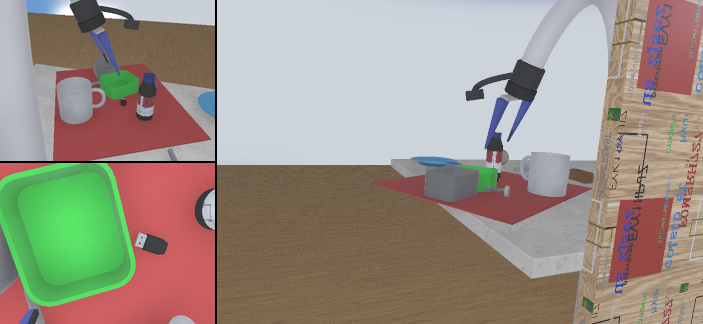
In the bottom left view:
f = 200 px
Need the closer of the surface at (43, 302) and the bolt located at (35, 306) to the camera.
surface at (43, 302)
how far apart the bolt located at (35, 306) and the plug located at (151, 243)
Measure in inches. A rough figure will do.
5
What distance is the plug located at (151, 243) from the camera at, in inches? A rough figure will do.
8
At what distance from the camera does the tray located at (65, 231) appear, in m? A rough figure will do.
0.20
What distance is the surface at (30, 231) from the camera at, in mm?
196
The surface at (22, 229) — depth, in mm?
187
